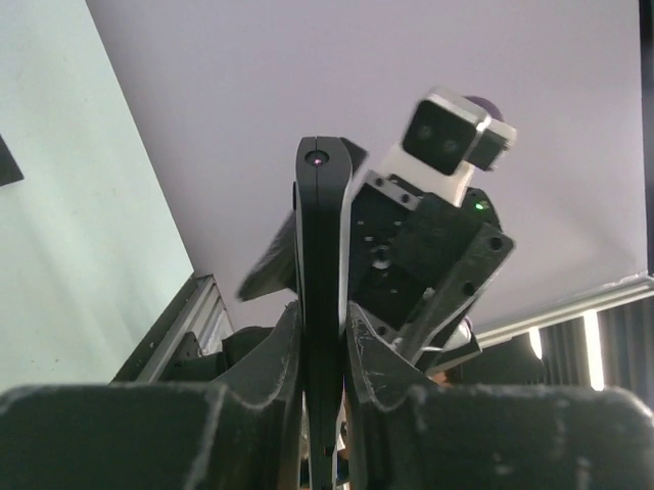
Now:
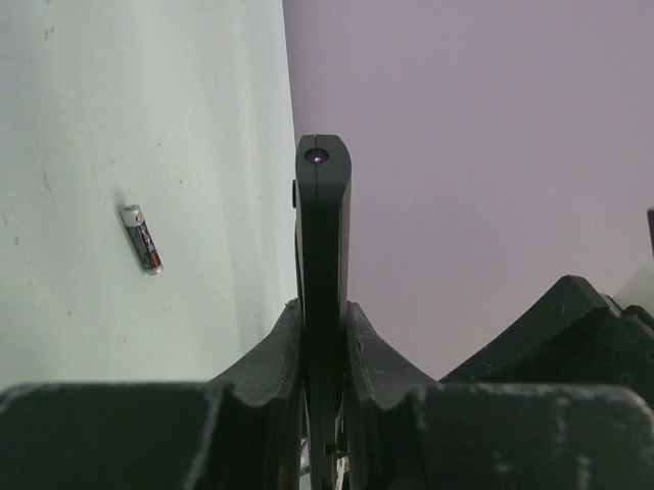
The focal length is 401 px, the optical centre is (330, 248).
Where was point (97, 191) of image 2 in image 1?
out of view
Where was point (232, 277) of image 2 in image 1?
[68, 267]
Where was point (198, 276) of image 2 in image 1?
[13, 267]
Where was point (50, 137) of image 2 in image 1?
out of view
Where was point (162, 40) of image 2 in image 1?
out of view
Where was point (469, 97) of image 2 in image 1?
[295, 64]
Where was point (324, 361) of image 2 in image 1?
on the gripper
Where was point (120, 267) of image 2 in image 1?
out of view
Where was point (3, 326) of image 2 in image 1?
out of view
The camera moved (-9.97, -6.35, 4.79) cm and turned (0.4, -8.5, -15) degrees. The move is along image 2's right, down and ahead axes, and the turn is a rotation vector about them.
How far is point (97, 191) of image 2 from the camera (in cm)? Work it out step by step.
Same point in image 1: out of view, so can't triangulate
Estimated depth ≈ 19.5 cm
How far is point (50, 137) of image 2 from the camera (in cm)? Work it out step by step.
Same point in image 1: out of view, so can't triangulate
Estimated depth ≈ 16.8 cm
